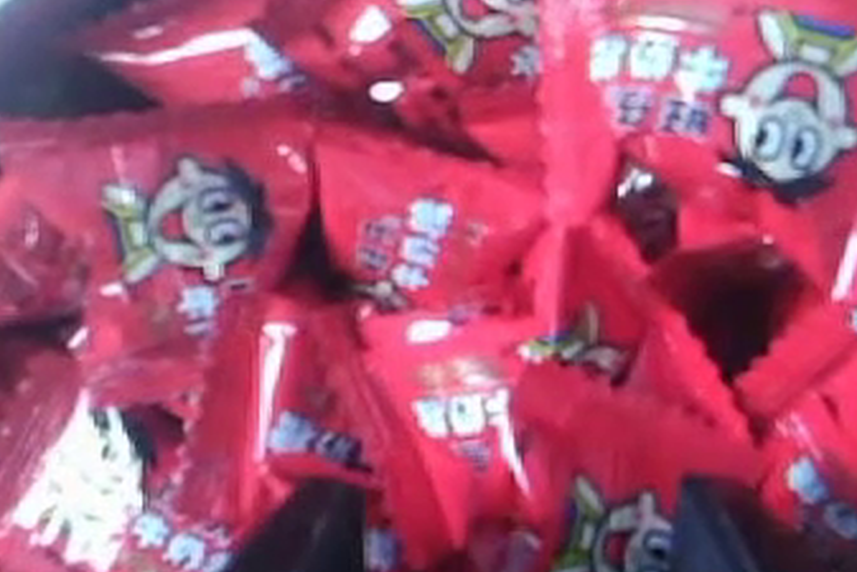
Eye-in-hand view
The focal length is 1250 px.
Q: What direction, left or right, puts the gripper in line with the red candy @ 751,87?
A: right
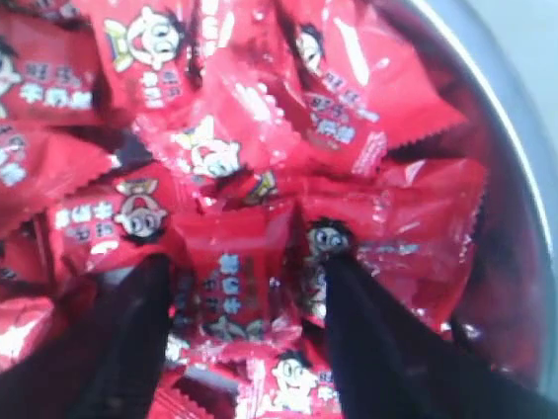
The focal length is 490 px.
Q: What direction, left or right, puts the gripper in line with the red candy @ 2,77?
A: left
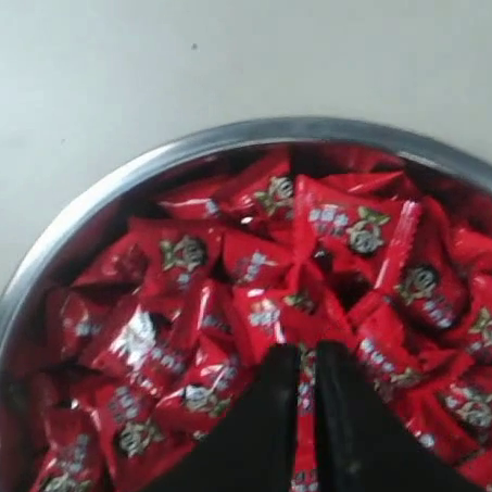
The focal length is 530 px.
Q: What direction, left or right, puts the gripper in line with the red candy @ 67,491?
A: left
